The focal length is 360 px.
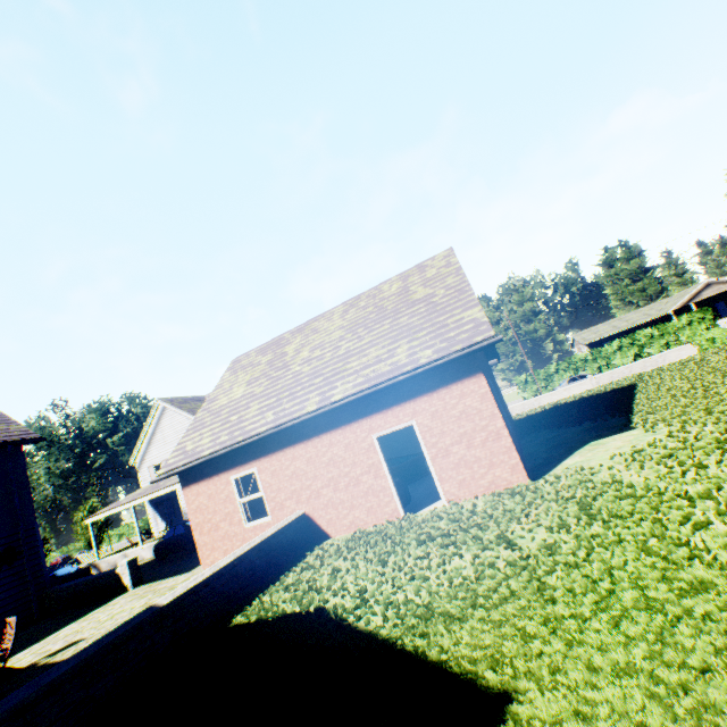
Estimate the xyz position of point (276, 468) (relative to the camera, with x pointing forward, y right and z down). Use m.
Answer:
(10.71, -2.56, 3.10)

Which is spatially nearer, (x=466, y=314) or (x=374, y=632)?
(x=374, y=632)

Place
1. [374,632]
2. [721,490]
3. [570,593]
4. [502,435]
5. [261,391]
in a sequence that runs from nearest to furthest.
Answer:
[570,593] → [374,632] → [721,490] → [502,435] → [261,391]

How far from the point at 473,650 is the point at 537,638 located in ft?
1.99

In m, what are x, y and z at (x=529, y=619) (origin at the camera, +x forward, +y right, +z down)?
(3.58, 1.64, 2.53)

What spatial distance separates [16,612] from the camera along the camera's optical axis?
1343cm

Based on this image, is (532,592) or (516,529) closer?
(532,592)

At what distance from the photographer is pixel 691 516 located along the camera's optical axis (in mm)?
4344

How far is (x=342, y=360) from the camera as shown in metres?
11.5

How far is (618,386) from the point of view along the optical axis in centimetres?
1778

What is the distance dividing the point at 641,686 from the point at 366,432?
7.49 m

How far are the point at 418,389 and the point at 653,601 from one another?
6.32 metres

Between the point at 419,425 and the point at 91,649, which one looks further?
the point at 419,425

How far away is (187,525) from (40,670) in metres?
12.3

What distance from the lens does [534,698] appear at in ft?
8.92

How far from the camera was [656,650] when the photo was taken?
2734 mm

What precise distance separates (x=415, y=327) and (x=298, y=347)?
565cm

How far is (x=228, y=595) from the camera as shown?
7.19 meters

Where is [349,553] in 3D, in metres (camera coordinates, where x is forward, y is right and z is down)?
(7.87, -0.31, 4.12)

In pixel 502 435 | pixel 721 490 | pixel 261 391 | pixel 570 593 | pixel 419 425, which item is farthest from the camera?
pixel 261 391

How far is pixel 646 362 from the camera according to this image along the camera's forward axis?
99.0 ft

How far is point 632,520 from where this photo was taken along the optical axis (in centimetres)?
477

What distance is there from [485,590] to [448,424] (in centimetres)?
480
